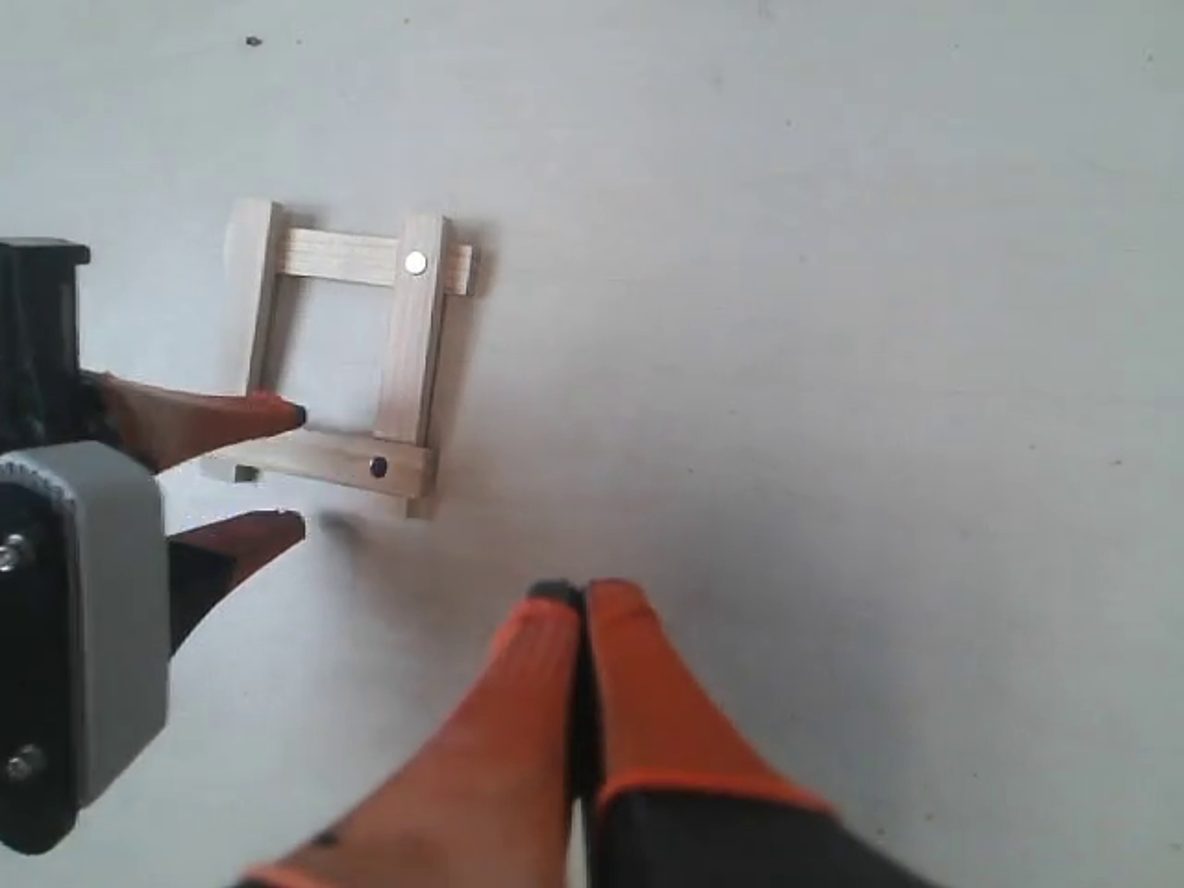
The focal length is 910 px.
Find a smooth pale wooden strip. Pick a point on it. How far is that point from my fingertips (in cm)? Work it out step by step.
Where the fingertips would meet: pixel (585, 648), depth ~ 12.0 cm
Smooth pale wooden strip: pixel (335, 457), depth ~ 33.7 cm
Forward = object depth - fingertip depth = 33.7 - 12.0 = 21.7 cm
Right of the fingertips ~ -9.3 cm
Down from the fingertips ~ -1.3 cm
Total distance = sqrt(forward**2 + right**2 + down**2) = sqrt(21.7**2 + (-9.3)**2 + (-1.3)**2) = 23.6 cm
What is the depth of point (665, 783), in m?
0.07
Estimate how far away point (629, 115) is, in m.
0.32
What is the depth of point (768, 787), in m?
0.07
